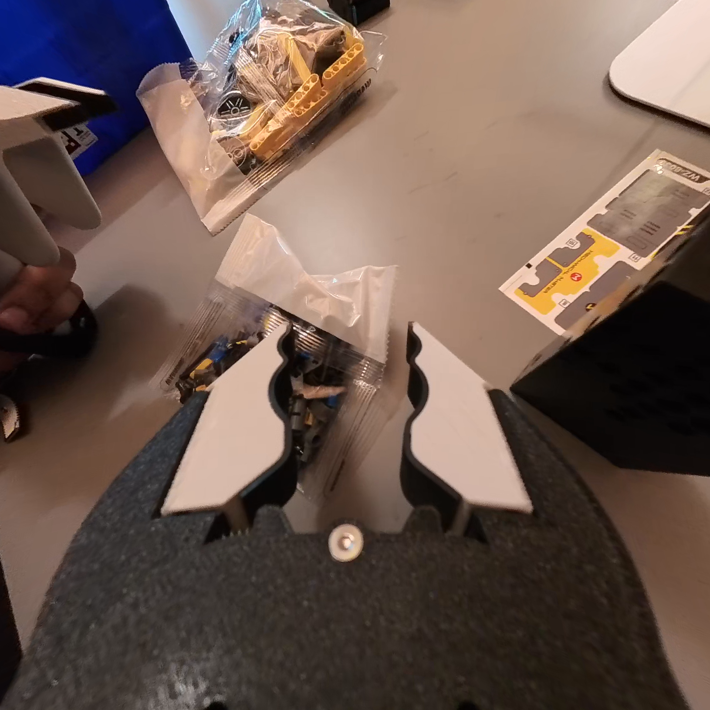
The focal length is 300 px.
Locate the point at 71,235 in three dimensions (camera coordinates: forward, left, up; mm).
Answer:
(264, 251, 106)

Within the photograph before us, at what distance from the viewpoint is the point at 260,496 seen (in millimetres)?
65

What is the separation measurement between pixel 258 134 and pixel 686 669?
0.364 m

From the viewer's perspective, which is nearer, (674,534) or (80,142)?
(674,534)

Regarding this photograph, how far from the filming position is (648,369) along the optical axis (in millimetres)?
76

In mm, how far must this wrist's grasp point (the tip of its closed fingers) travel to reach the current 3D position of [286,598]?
119

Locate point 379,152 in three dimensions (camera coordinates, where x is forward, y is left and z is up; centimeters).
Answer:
(22.2, -1.8, 15.1)

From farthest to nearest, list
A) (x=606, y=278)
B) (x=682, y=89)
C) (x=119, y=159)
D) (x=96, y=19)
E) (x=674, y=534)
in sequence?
(x=119, y=159) → (x=96, y=19) → (x=682, y=89) → (x=606, y=278) → (x=674, y=534)

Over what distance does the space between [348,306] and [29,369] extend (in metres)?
0.261

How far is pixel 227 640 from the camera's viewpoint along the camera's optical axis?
41 mm

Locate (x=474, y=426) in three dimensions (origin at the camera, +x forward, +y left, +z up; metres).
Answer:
(0.080, -0.032, -0.019)

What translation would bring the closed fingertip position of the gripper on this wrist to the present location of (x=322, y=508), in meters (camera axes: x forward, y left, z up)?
(0.002, 0.017, -0.094)

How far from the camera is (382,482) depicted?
153 millimetres

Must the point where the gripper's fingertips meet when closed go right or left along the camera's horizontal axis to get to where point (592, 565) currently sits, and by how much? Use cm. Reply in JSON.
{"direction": "right", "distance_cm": 4.2}

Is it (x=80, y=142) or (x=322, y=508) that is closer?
(x=322, y=508)

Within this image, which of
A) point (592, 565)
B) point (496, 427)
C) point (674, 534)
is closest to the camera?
point (592, 565)

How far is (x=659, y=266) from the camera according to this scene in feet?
0.213

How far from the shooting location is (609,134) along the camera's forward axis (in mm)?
188

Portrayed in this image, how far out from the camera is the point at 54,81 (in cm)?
12.3

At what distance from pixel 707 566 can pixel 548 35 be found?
1.119 feet

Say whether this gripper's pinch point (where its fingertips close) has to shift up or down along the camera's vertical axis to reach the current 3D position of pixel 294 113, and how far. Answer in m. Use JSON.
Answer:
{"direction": "up", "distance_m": 0.166}

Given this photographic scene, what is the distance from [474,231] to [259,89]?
187mm

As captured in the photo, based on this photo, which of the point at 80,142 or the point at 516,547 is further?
the point at 80,142

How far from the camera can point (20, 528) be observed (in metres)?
0.186

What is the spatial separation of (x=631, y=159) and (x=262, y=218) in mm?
241

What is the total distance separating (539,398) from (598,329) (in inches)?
2.60

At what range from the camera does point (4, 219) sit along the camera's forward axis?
12.8 centimetres
